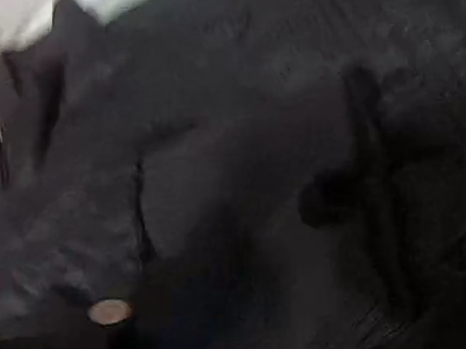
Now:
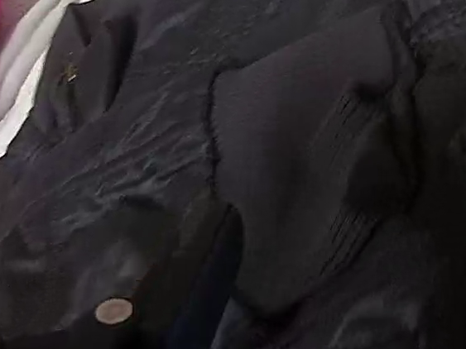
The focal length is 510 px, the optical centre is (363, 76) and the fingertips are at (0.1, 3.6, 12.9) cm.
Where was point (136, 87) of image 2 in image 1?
[64, 152]
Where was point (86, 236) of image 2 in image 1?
[17, 325]
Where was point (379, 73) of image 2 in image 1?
[340, 154]
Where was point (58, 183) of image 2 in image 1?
out of view
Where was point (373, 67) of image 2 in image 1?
[332, 146]
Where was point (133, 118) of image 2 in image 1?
[59, 192]
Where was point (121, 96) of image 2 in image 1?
[48, 161]
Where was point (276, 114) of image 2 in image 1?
[216, 201]
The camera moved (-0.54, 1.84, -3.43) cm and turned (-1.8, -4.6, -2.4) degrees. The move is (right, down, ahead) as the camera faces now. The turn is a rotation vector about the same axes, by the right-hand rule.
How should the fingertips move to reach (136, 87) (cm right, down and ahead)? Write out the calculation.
In image 1: (64, 152)
Lens distortion: too large to triangulate
Depth by eye ~ 28.5 cm
Right of the camera ~ -13.6 cm
Down from the camera ~ 0.6 cm
Offset = (right, down, depth) - fingertips = (-13.6, 0.6, 28.5) - (0.1, 3.6, 12.9) = (-13.7, -3.0, 15.6) cm
Is that point where the fingertips would close? no
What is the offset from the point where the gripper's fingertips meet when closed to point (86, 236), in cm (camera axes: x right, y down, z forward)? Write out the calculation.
In image 1: (17, 325)
Lens distortion: too large to triangulate
Depth by eye ~ 20.4 cm
Right of the camera ~ -13.0 cm
Down from the camera ~ 7.5 cm
Offset = (right, down, depth) - fingertips = (-13.0, 7.5, 20.4) - (0.1, 3.6, 12.9) = (-13.1, 3.9, 7.5) cm
Is that point where the fingertips would close? no
